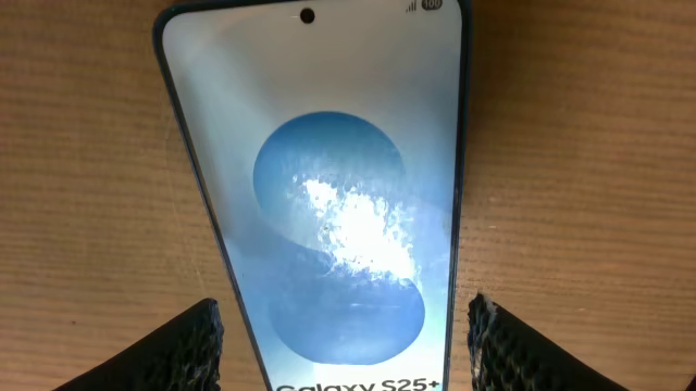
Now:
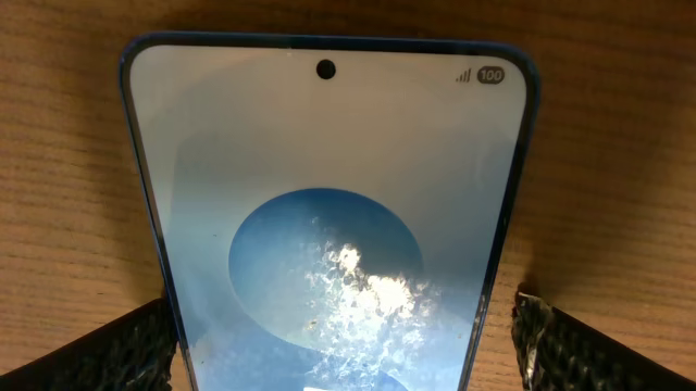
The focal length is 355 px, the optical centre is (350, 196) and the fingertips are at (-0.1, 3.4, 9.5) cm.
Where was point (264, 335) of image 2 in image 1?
[289, 244]
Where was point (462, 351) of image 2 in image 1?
[448, 240]
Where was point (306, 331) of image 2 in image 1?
[320, 237]
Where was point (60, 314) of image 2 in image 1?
[116, 251]
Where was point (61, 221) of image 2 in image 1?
[116, 172]
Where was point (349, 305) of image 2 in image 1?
[351, 209]
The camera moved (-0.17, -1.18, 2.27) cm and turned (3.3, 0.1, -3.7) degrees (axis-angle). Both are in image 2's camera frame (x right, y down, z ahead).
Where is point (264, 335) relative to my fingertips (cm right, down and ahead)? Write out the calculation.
Same point in image 1: (289, 244)
Lens distortion: small
Corrected for the turn = (289, 244) rotated by (-3.3, -0.1, 3.7) degrees = (284, 261)
Disparity in y = 261 − 335 = -74 px
Pixels from centre = 261 − 196 = 65 px
Depth = (focal length × move down − pixels from centre × move ahead) / disparity = (355 × (-1.18) − 65 × 2.27) / (-74) = (-418.9 − 147.55) / (-74) = -566.45 / (-74) = 7.7 cm
Right of the camera = (x − centre x) × depth / focal length = (264 − 350) × 7.7 / 355 = -1.9 cm
Down from the camera = (y − centre y) × depth / focal length = (335 − 196) × 7.7 / 355 = 3.0 cm
Offset = (right, down, depth) − fingertips = (-1.9, 3.0, 7.7) − (-0.1, 3.4, 9.5) = (-1.8, -0.4, -1.8) cm
Is that point where the fingertips would close? maybe
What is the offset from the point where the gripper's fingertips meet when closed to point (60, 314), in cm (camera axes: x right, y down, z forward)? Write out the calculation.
Same point in image 1: (116, 251)
Lens distortion: small
Corrected for the turn = (116, 251) rotated by (-3.3, -0.1, 3.7) degrees = (109, 257)
Disparity in y = 257 − 314 = -57 px
Pixels from centre = 257 − 196 = 61 px
Depth = (focal length × move down − pixels from centre × move ahead) / disparity = (355 × (-1.18) − 61 × 2.27) / (-57) = (-418.9 − 138.47) / (-57) = -557.37 / (-57) = 9.8 cm
Right of the camera = (x − centre x) × depth / focal length = (60 − 350) × 9.8 / 355 = -8.0 cm
Down from the camera = (y − centre y) × depth / focal length = (314 − 196) × 9.8 / 355 = 3.3 cm
Offset = (right, down, depth) − fingertips = (-8.0, 3.3, 9.8) − (-0.1, 3.4, 9.5) = (-7.9, -0.1, 0.3) cm
Is that point where the fingertips would close? no
